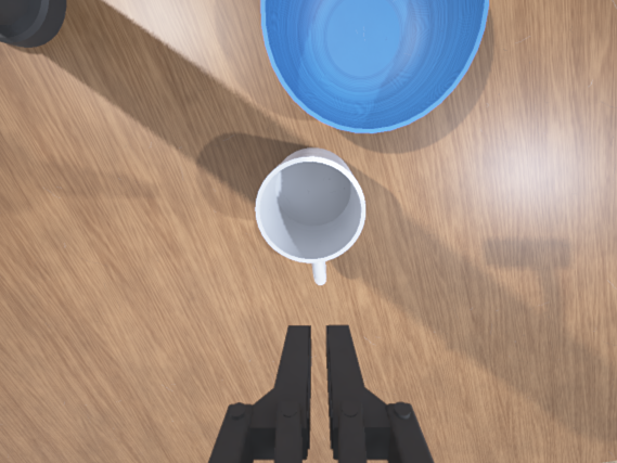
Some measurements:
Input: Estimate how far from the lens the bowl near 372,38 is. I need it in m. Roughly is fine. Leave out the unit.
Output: 0.25
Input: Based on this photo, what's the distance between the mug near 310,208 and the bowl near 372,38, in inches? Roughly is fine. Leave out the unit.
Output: 6
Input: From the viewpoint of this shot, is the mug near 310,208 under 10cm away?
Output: no
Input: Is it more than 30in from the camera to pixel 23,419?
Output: no
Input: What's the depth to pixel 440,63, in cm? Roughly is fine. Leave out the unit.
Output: 23
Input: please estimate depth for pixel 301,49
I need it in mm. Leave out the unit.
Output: 243
